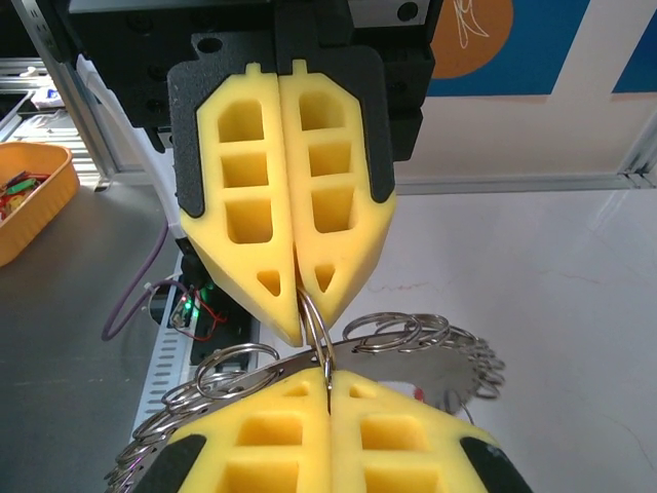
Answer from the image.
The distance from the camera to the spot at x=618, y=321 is 0.53 meters.
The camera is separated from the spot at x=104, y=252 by 0.60 meters.
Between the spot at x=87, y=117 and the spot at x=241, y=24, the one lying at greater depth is the spot at x=87, y=117.
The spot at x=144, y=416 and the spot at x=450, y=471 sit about 0.47 meters from each other.
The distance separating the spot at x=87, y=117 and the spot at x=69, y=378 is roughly 0.42 meters.
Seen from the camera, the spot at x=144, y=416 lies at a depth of 0.44 meters.
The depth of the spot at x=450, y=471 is 0.06 meters.
